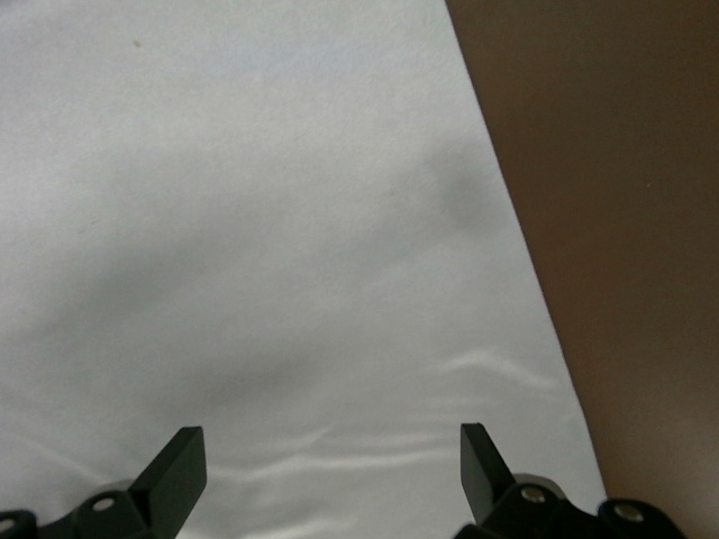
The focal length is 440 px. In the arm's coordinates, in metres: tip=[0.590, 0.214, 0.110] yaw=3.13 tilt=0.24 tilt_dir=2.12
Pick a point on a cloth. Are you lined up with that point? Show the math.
Cloth: at (263, 246)
Going straight down, the gripper lands at: (318, 308)
Gap right in the picture ≈ -0.030 m
Gap up in the picture ≈ 0.043 m
Picture right, in the arm's axes = (cos(yaw), sin(yaw)) = (cos(3.13), sin(3.13)) = (-1.000, 0.012)
Picture up, in the arm's axes = (-sin(yaw), cos(yaw)) = (-0.012, -1.000)
Move = gap right × picture right + gap up × picture up = -0.030 × (-1.000, 0.012) + 0.043 × (-0.012, -1.000) = (0.029, -0.043) m
Goal = tip + move = (0.590, 0.214) + (0.029, -0.043) = (0.619, 0.171) m
Distance to move = √(0.029² + (-0.043)²) = 0.052 m
Lined up (within 0.02 m)? 0.052 ≥ 0.02, so no
